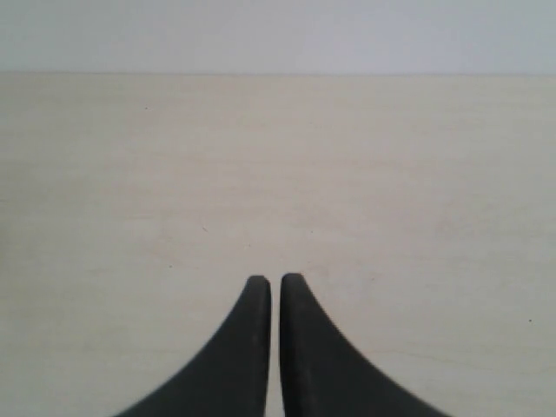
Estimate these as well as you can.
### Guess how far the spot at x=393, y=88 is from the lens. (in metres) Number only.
0.606

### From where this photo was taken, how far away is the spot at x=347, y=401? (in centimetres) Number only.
6.2

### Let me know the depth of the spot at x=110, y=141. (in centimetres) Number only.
51.4

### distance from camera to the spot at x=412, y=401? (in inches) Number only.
2.5

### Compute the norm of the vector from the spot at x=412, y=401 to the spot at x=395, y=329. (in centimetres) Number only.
24.9

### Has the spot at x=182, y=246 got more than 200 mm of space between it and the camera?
Yep

